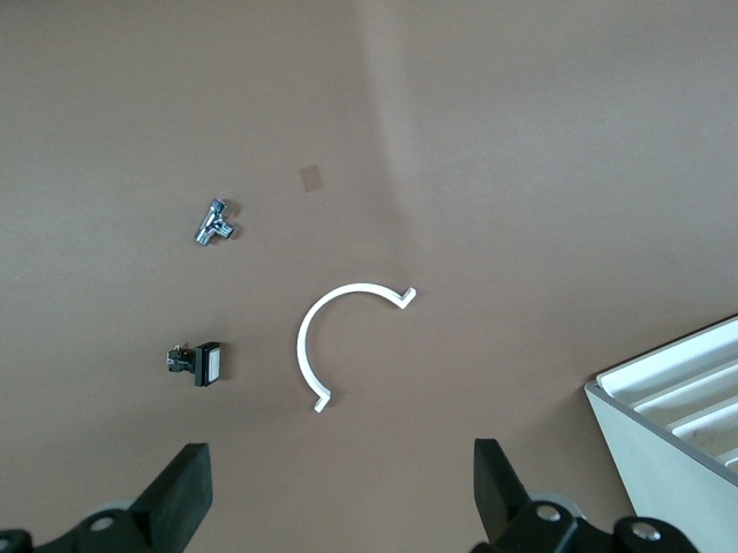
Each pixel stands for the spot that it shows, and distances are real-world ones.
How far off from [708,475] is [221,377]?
0.520m

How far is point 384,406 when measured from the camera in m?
0.592

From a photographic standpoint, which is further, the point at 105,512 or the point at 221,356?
the point at 221,356

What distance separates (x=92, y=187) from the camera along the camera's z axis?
1.824ft

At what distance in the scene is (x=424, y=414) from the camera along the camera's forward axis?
1.950ft

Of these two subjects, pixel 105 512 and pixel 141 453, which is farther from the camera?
pixel 141 453

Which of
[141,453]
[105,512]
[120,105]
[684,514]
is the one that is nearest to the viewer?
[105,512]

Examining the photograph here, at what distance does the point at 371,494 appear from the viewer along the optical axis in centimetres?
60.2

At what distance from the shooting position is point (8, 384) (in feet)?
1.886

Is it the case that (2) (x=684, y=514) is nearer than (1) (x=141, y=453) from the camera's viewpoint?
Yes

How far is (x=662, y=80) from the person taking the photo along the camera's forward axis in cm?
56.3

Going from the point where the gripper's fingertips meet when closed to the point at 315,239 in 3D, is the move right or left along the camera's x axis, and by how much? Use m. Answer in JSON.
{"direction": "left", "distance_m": 0.062}

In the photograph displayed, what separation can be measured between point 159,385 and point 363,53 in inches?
19.59

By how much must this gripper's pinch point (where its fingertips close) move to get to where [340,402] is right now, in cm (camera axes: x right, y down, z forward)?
(-3.2, 9.8, 42.6)

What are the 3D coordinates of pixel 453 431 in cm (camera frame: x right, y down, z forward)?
(10.9, 20.1, 59.7)

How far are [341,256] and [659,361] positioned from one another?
17.13 inches

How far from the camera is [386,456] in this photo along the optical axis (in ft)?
1.963

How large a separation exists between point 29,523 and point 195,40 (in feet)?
2.177

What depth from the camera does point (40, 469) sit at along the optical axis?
0.586m

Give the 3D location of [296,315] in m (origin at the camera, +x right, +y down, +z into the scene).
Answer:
(-0.098, 0.043, 0.578)

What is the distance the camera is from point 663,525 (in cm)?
9.5

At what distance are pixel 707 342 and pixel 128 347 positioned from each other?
0.751 metres

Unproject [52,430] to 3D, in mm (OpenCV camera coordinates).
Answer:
(-421, 196, 582)

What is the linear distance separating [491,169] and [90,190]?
1.662 feet

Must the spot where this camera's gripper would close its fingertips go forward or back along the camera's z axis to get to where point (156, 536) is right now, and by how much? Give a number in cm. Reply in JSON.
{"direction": "back", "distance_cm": 5.0}

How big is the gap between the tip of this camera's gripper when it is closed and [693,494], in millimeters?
404

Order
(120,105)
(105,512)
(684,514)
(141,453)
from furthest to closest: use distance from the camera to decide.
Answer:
(141,453), (120,105), (684,514), (105,512)
